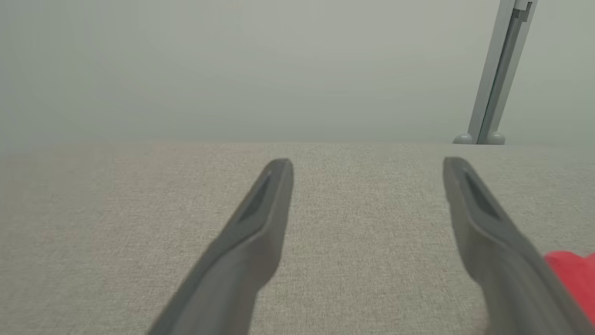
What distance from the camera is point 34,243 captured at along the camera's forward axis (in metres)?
0.301

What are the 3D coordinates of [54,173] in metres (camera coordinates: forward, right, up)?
(0.389, -0.218, -0.004)

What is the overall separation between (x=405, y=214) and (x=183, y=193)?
7.39 inches

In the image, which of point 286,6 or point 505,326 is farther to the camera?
point 286,6

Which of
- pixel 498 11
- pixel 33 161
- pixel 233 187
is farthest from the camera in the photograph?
pixel 498 11

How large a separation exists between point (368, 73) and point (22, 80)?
1.798ft

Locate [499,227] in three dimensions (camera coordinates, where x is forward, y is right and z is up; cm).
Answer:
(7.3, 4.2, -1.3)

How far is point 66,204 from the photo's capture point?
33.9 centimetres

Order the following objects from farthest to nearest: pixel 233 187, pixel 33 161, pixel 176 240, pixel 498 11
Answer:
pixel 498 11, pixel 33 161, pixel 233 187, pixel 176 240

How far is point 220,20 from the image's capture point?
23.90 inches

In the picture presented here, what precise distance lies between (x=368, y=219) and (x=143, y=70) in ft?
1.646

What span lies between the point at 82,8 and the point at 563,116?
2.877 ft

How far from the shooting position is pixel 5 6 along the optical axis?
60.1cm

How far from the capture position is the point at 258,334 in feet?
0.735

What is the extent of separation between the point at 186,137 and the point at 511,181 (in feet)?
1.812

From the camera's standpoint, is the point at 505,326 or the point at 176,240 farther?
the point at 176,240

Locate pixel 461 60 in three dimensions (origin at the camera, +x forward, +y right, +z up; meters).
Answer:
(0.635, 0.294, 0.193)

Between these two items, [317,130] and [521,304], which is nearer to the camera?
[521,304]

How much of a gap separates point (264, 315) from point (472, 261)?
178 mm

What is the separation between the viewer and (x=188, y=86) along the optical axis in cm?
66.6

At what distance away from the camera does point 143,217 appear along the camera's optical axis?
318 mm

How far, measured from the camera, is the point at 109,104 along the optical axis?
0.685 meters

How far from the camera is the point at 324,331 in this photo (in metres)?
0.222
